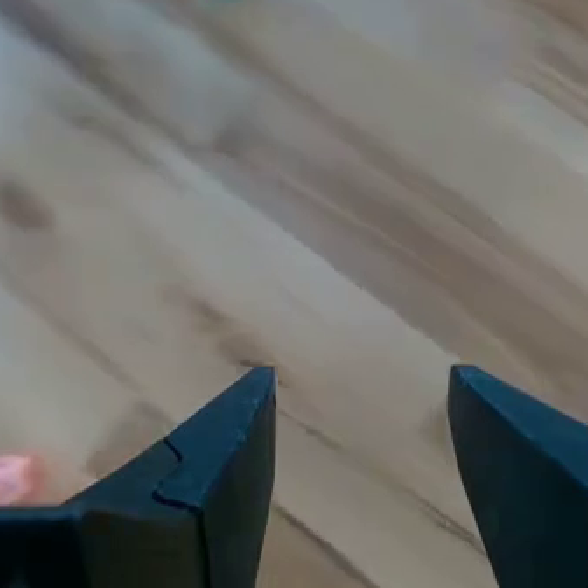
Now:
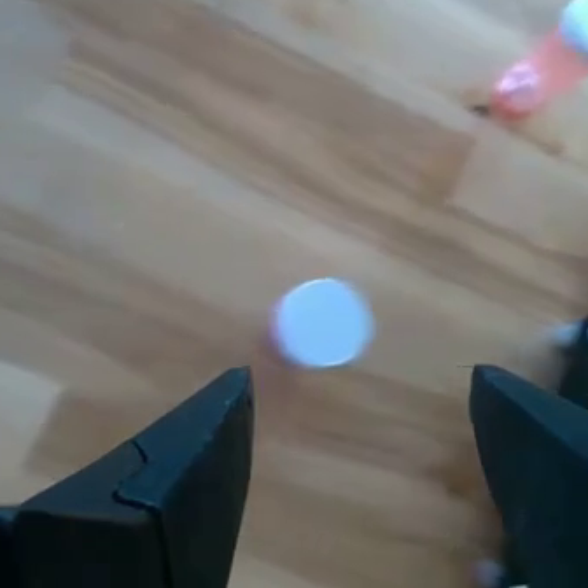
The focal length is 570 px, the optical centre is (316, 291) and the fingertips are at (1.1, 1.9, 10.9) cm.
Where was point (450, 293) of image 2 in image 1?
out of view
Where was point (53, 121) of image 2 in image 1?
[508, 118]
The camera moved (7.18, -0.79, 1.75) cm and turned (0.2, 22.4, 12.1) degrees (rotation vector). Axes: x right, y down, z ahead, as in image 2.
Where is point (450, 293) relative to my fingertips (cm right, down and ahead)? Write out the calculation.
Match in image 1: out of view, so can't triangulate
Depth ≈ 24.6 cm
Right of the camera = (x − centre x) × depth / focal length = (450 − 316) × 24.6 / 570 = 5.8 cm
Down from the camera = (y − centre y) × depth / focal length = (293 − 291) × 24.6 / 570 = 0.1 cm
Offset = (right, down, depth) − fingertips = (5.8, 0.1, 24.6) − (1.1, 1.9, 10.9) = (4.7, -1.8, 13.7) cm
Between the fingers? no
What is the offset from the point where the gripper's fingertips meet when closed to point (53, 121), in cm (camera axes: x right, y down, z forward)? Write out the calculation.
Match in image 1: (508, 118)
Lens distortion: small
Corrected for the turn = (508, 118) rotated by (-0.2, -22.4, -12.1) degrees = (242, 115)
Shift in x = 242 − 53 = 189 px
Pixels from centre = 242 − 316 = -74 px
Depth = (focal length × move right − pixels from centre × move ahead) / shift = (570 × 7.18 − (-74) × 1.75) / 189 = (4092.6 − (-129.5)) / 189 = 4222.1 / 189 = 22.3 cm
Right of the camera = (x − centre x) × depth / focal length = (53 − 316) × 22.3 / 570 = -10.3 cm
Down from the camera = (y − centre y) × depth / focal length = (121 − 291) × 22.3 / 570 = -6.7 cm
Offset = (right, down, depth) − fingertips = (-10.3, -6.7, 22.3) − (1.1, 1.9, 10.9) = (-11.4, -8.6, 11.4) cm
Between the fingers? no
